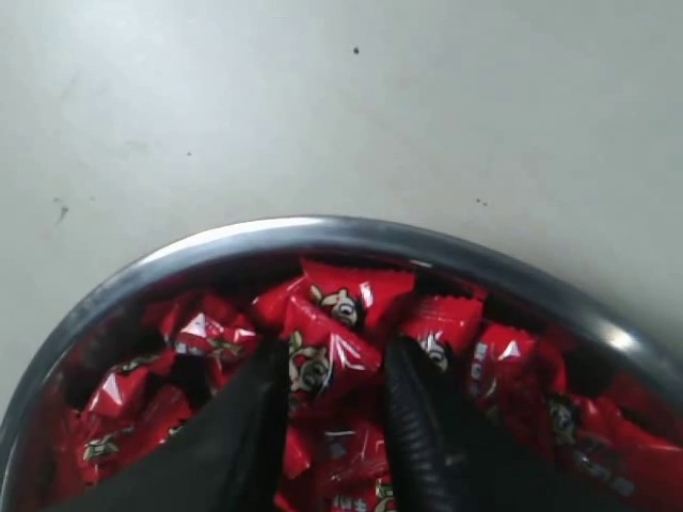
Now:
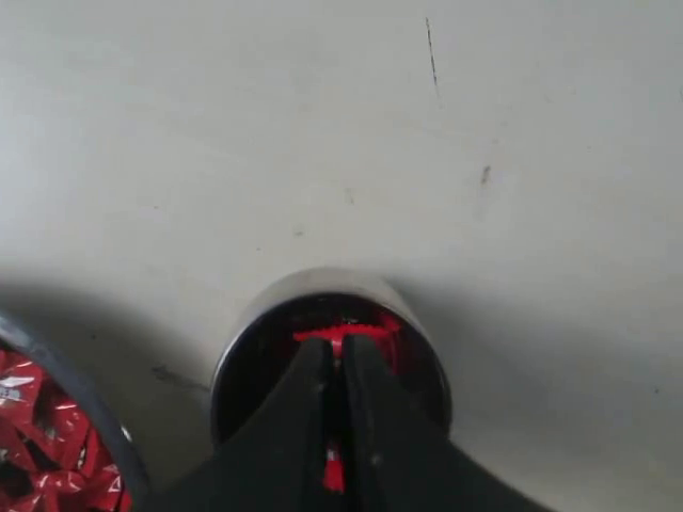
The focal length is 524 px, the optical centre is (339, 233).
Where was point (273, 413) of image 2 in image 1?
on the gripper
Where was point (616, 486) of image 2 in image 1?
out of view
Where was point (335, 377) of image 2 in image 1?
on the gripper
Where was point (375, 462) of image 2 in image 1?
on the gripper
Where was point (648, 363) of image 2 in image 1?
out of view
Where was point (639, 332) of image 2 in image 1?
out of view
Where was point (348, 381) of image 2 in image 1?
on the gripper
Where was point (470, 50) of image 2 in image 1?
out of view
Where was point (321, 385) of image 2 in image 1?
on the gripper
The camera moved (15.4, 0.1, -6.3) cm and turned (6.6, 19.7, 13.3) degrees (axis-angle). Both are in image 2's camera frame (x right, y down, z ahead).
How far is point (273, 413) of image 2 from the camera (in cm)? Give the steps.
Same point in image 1: it moves with the camera, so can't triangulate
Estimated depth ≈ 8.3 cm
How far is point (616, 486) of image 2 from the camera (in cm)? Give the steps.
Same point in image 1: out of view, so can't triangulate
Estimated depth ≈ 22.2 cm
